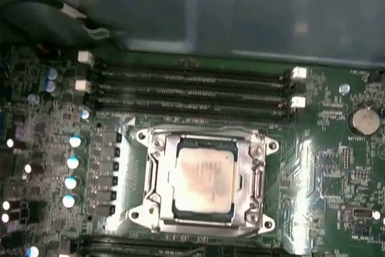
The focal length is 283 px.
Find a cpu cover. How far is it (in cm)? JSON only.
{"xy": [256, 183], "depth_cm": 19.5}
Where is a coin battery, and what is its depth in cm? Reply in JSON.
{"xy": [365, 120], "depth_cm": 20.1}
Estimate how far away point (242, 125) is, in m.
0.203
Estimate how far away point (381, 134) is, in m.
0.207
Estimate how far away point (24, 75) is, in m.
0.205
